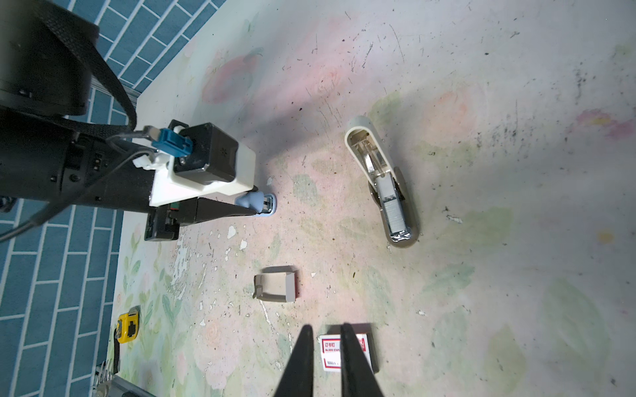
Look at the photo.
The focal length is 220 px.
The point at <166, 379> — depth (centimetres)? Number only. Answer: 38.5
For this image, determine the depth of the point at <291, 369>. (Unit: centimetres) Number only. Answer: 7.0
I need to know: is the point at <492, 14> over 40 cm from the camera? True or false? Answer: false
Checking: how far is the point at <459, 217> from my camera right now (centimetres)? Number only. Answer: 18.3
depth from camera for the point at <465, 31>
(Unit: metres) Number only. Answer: 0.201
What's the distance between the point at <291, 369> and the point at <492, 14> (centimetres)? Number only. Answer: 28.1
